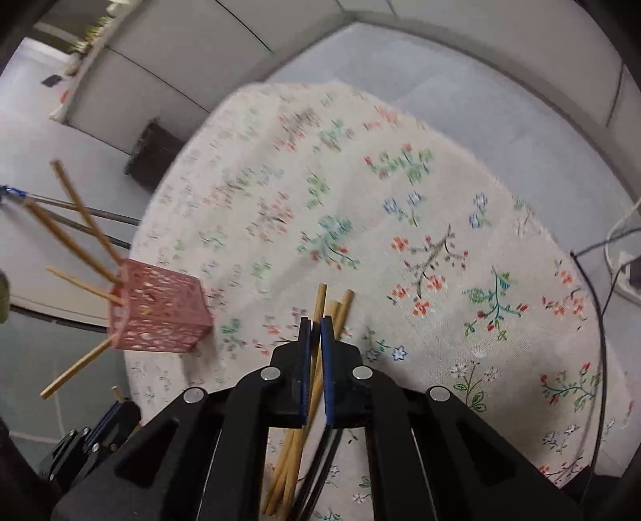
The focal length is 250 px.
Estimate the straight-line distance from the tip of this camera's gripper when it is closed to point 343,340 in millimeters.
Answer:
41

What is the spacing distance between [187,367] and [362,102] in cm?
35.4

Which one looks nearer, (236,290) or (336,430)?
(336,430)

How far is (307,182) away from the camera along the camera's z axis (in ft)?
0.709

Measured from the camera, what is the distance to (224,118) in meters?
0.336

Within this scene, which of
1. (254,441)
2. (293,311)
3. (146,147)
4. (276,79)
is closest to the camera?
(254,441)

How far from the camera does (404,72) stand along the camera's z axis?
1.680ft

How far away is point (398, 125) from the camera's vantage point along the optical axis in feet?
0.580

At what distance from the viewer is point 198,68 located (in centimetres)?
70.4

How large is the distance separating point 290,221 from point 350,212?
0.058m

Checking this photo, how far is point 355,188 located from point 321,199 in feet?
0.101

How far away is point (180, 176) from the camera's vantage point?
0.364 m

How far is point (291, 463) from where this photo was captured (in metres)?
0.145

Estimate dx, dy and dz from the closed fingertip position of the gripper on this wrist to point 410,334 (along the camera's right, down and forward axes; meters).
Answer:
(0.057, 0.007, 0.012)

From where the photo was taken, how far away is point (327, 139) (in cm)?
21.6

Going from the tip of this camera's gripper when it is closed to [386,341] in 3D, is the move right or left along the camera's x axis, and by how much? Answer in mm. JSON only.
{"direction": "right", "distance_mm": 44}

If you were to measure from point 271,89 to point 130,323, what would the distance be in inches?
14.44

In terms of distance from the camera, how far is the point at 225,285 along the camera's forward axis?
24.2 centimetres

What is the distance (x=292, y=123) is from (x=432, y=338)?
25.0cm

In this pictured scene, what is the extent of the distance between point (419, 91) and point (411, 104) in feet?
0.186

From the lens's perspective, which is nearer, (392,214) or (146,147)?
(392,214)

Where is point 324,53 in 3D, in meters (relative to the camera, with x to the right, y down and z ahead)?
(0.032, -0.863, 0.735)

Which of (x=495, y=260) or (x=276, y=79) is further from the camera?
(x=276, y=79)

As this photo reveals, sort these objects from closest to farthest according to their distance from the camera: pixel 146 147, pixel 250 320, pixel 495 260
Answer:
pixel 495 260
pixel 250 320
pixel 146 147

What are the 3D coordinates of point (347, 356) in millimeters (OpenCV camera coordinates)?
(12, 36, 93)

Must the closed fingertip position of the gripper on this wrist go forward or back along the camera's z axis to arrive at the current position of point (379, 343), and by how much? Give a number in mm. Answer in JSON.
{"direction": "forward", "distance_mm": 21}

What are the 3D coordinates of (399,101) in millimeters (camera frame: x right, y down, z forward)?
(210, -414, 501)
